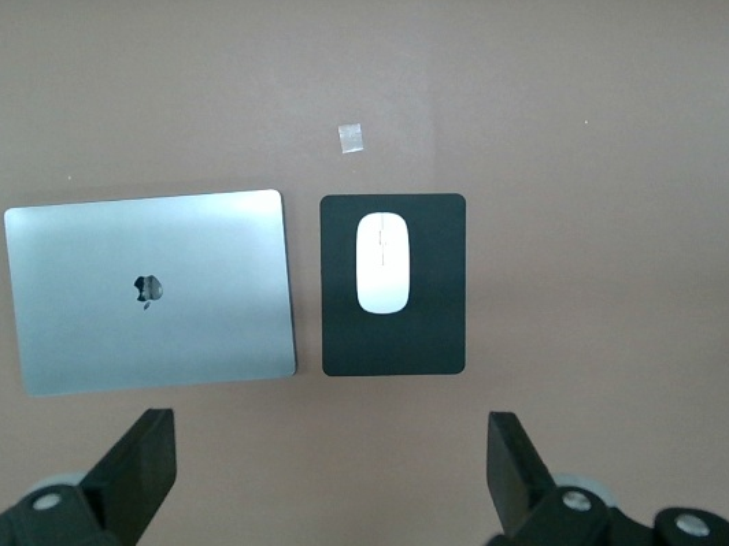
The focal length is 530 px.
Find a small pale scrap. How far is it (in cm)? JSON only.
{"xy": [351, 132], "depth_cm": 59.1}
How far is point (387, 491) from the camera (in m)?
0.619
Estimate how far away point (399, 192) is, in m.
0.597
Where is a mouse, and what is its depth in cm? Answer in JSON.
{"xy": [381, 231], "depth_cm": 59.8}
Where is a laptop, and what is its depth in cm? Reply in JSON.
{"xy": [159, 292], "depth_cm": 58.7}
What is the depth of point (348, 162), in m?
0.593
